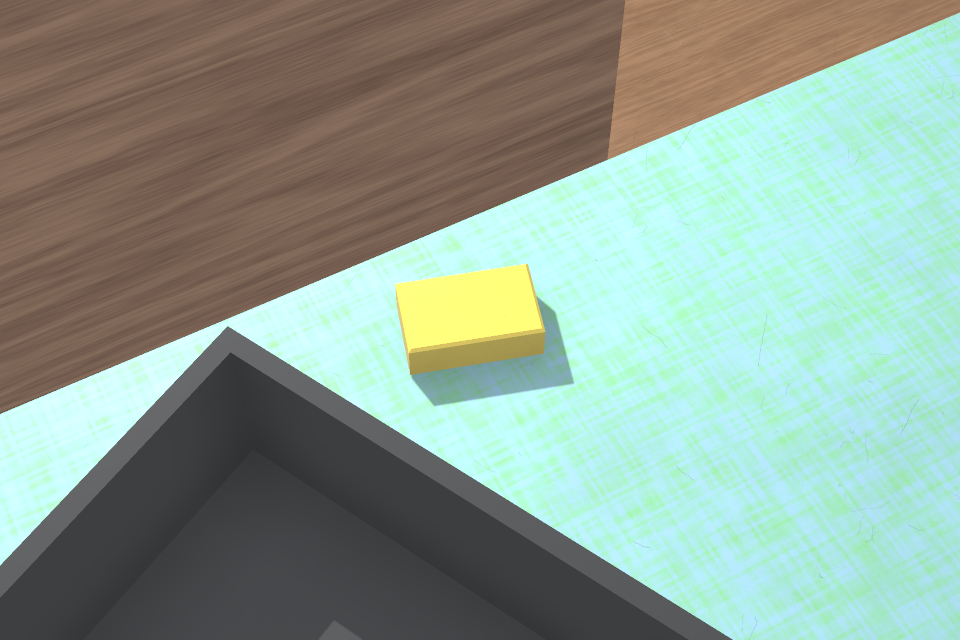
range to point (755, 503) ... 62 cm
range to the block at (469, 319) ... 65 cm
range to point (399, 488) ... 57 cm
